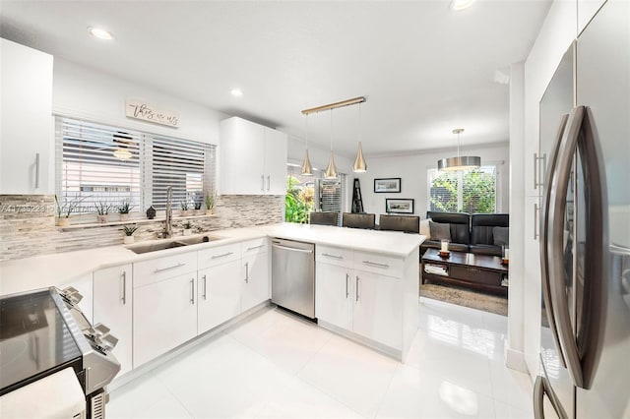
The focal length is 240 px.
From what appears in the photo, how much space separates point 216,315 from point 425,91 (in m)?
3.02

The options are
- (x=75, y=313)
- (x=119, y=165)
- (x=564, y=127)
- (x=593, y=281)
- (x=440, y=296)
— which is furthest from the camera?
(x=440, y=296)

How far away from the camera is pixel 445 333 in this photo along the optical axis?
230 cm

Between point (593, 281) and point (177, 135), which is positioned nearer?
point (593, 281)

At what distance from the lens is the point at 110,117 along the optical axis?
207cm

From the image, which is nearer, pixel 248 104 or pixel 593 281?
pixel 593 281

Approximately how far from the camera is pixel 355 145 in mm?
4930

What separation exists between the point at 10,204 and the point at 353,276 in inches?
101

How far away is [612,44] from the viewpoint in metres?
0.52

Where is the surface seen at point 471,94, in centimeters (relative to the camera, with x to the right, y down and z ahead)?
(165, -121, 248)

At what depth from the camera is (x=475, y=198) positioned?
5363 mm

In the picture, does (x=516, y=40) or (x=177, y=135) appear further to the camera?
(x=177, y=135)

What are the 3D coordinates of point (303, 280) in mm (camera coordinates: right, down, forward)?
(-118, 743, 2451)

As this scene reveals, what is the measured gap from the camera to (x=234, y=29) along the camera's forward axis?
1.51 m

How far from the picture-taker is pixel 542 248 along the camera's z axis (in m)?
0.72

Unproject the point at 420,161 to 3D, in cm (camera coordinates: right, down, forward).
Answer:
(268, -121, 596)

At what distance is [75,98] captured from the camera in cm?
189

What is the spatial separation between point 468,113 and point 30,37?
4180mm

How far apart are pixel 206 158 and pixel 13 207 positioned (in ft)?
5.16

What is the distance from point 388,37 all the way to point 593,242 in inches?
63.0

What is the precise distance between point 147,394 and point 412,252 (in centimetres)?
224

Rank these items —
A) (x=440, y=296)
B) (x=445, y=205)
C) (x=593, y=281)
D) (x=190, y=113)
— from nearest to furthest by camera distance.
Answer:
(x=593, y=281), (x=190, y=113), (x=440, y=296), (x=445, y=205)

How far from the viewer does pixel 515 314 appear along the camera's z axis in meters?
1.83
